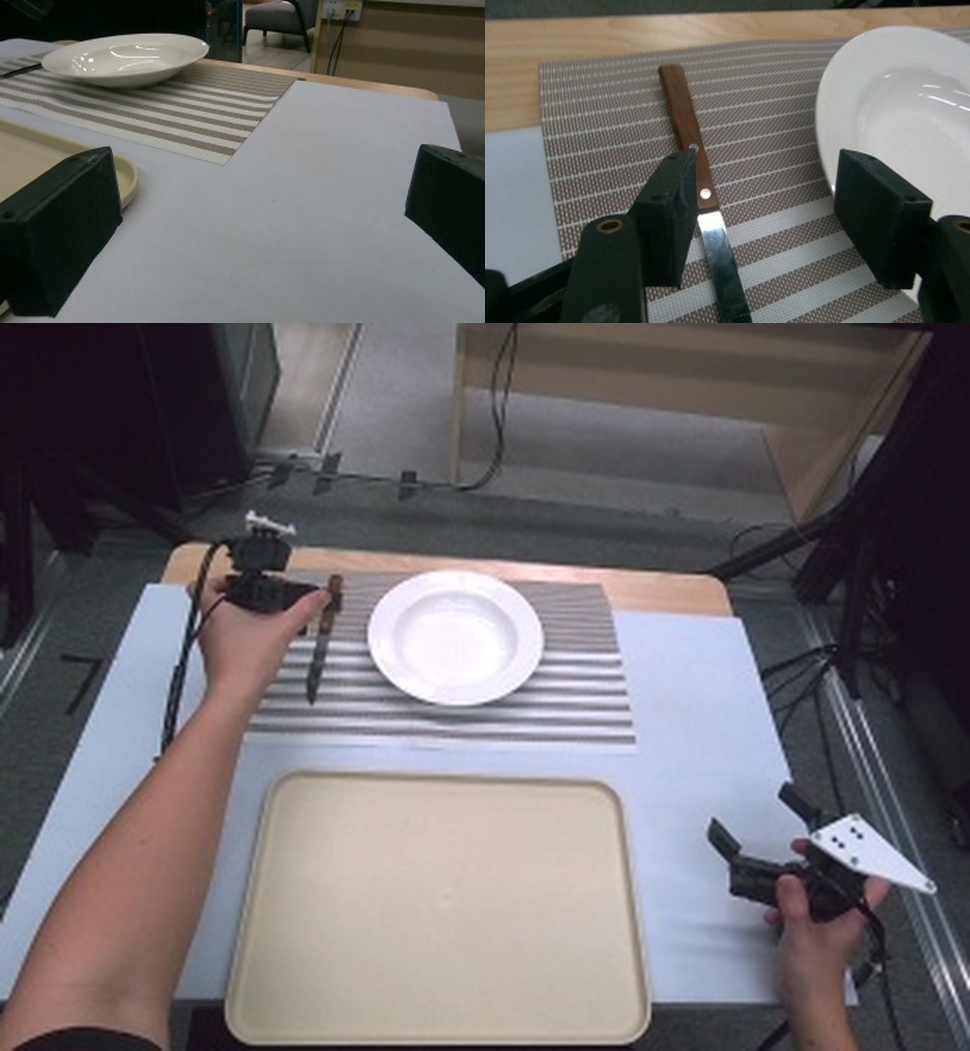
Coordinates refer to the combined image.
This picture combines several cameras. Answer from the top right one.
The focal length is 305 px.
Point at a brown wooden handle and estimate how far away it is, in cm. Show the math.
Location: (685, 118)
Endpoints: (677, 141), (699, 135)
Apparent size = sqrt((699 - 677)^2 + (141 - 135)^2) = 23 px
True size ≈ 1.3 cm
Distance = focal length * true size / apparent size = 305 * 1.3 / 23 = 17.2 cm
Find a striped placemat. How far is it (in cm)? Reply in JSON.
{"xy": [776, 84], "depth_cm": 22.8}
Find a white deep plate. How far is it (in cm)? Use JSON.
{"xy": [931, 118], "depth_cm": 23.8}
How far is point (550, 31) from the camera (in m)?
0.221
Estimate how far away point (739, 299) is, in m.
0.156
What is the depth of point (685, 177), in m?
0.089
